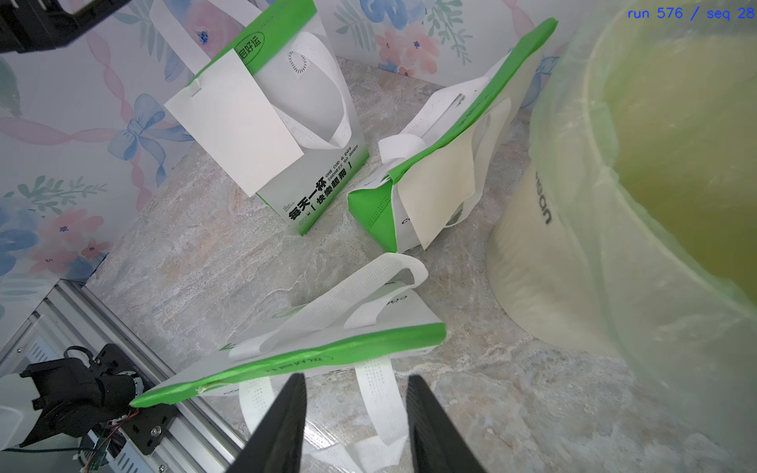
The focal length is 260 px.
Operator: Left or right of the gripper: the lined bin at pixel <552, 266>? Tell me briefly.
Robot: Right for the lined bin at pixel <552, 266>.
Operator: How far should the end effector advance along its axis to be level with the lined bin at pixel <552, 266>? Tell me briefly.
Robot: Still 132 mm.
